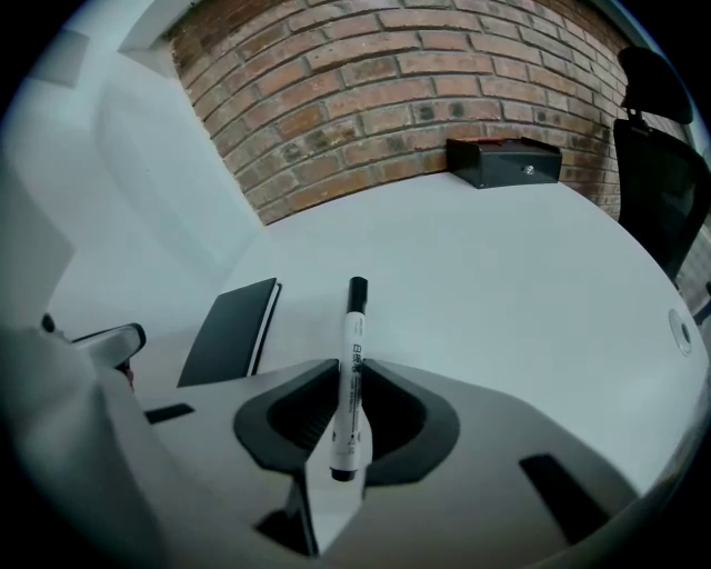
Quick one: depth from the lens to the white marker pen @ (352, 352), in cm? 11.4 cm
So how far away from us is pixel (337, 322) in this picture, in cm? 16.5 cm
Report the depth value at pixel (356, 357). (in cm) 11.3 cm
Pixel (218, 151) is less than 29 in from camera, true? yes
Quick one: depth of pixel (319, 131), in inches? 11.9 in
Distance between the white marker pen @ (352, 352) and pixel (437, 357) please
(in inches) 2.6 in
